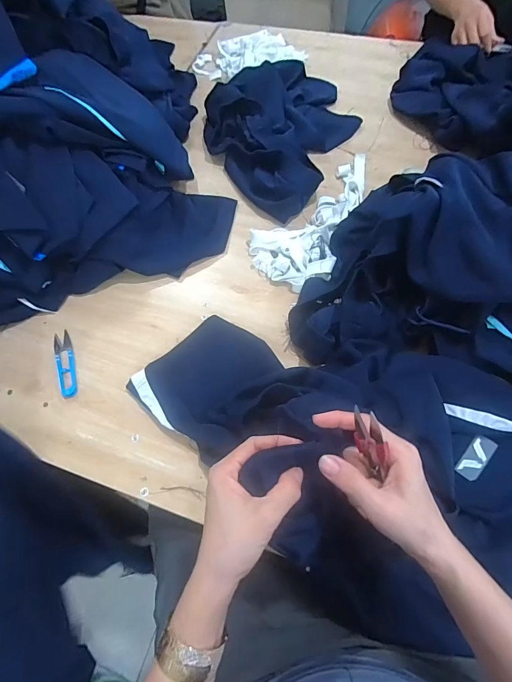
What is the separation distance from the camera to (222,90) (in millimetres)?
757

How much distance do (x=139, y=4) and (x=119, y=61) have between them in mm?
505

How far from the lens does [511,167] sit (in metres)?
0.493

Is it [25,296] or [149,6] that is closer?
[25,296]

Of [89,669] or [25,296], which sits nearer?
[25,296]

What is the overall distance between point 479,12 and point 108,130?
2.534ft

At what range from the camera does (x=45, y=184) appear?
1.762 ft

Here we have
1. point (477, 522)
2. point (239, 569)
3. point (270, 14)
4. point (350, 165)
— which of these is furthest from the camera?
point (270, 14)

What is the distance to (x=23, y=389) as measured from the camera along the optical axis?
560mm

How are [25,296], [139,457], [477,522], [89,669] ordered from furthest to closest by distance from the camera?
[89,669]
[25,296]
[139,457]
[477,522]

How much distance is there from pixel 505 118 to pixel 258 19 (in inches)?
65.53

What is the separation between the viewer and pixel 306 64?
87.5cm

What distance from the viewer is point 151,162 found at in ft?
2.207

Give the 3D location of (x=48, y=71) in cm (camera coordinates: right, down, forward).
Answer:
(-30.5, -39.5, 53.2)

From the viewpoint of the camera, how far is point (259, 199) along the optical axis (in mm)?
690

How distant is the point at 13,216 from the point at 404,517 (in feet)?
2.007

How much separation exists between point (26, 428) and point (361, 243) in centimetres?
58.2

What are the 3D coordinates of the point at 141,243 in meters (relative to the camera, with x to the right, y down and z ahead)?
(-0.198, -0.168, 0.626)

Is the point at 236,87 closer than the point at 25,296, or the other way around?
the point at 25,296

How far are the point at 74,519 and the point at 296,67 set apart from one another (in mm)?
999

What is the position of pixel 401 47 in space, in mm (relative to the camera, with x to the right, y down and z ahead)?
(357, -720, 888)

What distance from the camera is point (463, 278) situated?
46.5cm

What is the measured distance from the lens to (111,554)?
596 millimetres
